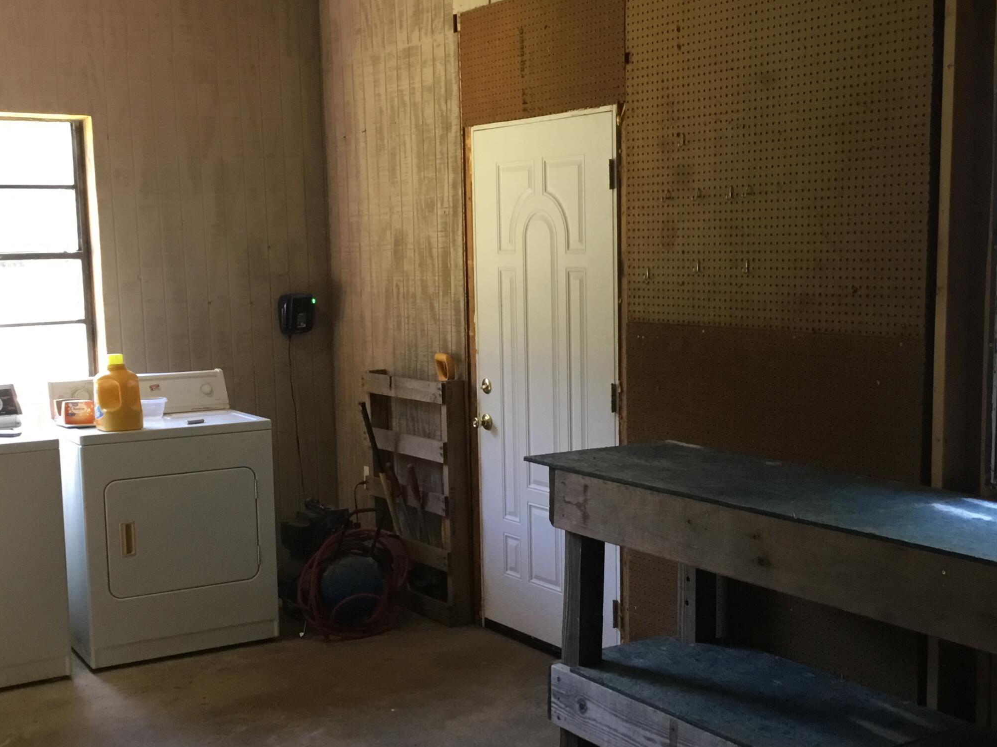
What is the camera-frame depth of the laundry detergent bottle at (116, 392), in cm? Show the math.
Edges: (117, 354), (120, 431)
True size parallel to the image plane ≈ 30.1 cm
Apparent size = √((120 − 117)² + (431 − 354)²) = 77 px
Focal length ≈ 1340 px
Distance = focal length × true size / apparent size = 1340 × 30.1 / 77 = 523.8 cm
